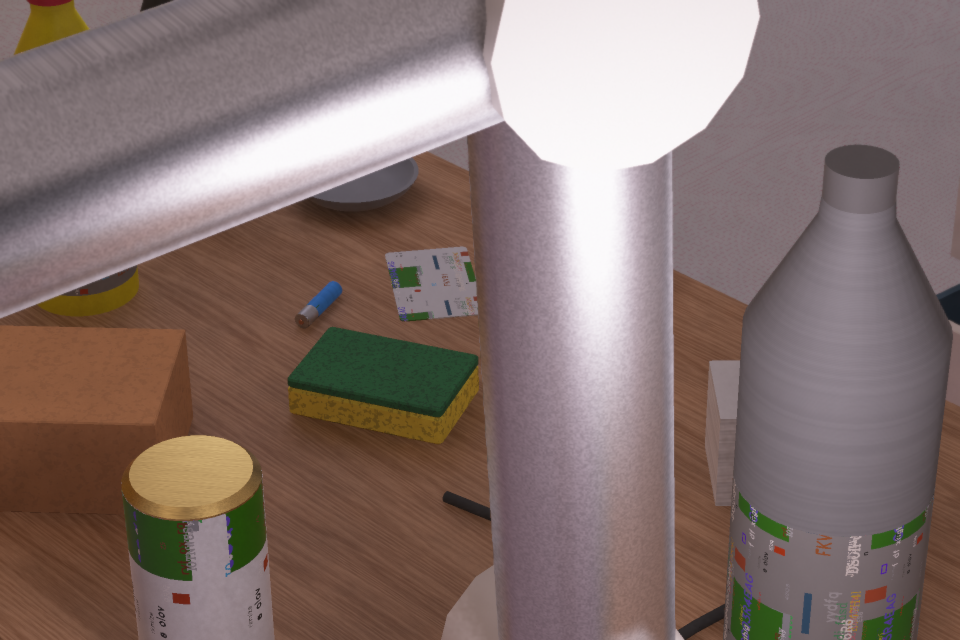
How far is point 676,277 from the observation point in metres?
1.437

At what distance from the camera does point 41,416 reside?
1.199 m

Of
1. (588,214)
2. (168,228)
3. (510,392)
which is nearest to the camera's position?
(168,228)

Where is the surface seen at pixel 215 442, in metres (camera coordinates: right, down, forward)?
(-0.126, 0.059, 1.070)

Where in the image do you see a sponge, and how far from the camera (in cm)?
(384, 385), 128.7 cm

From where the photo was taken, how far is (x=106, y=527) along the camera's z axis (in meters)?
1.216

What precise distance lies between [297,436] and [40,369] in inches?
5.99

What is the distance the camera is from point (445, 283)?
1.432 metres

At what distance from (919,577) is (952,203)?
2156 mm

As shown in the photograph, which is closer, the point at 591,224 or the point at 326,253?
the point at 591,224

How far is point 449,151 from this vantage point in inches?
126.82

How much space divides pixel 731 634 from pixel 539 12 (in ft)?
1.385

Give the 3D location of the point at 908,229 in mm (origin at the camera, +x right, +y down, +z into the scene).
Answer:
(577, -122, 3015)

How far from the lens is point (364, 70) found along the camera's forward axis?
26.31 inches

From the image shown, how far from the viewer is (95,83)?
639 millimetres

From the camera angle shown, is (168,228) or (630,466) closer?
(168,228)

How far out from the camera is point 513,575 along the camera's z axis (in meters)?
0.843

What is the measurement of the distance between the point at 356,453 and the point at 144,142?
0.648m

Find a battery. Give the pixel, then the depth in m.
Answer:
[318,304], 1.395 m
